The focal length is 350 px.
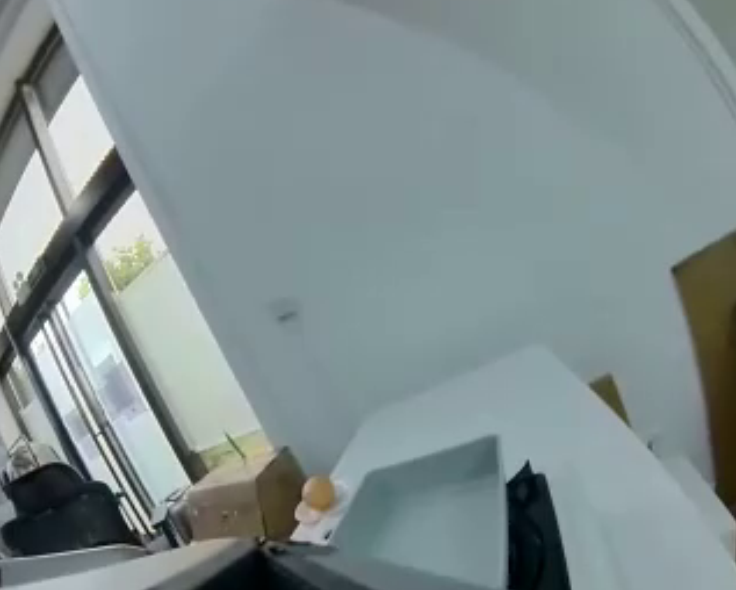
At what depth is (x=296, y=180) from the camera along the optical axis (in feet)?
4.532

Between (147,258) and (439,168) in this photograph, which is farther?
(147,258)

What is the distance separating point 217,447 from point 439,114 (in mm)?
2139

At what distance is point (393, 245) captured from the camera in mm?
1321

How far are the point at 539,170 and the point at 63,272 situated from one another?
315.6 cm

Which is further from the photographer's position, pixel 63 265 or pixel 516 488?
pixel 63 265

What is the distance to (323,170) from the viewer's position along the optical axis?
1.354 m

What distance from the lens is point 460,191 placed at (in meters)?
1.261

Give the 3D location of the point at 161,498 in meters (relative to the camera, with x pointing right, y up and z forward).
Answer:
(-1.619, -1.651, 2.190)

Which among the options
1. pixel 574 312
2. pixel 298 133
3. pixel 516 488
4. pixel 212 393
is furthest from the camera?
pixel 212 393

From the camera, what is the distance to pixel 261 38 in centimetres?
136.3

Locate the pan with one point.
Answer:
(437, 509)

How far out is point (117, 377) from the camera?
2.145 meters

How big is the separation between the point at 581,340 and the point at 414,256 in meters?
0.646

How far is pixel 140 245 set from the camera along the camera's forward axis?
1.991m

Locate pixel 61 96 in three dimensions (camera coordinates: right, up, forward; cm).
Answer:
(-243.2, 190.3, 216.3)

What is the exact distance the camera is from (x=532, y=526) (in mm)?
288

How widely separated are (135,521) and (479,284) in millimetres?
3221
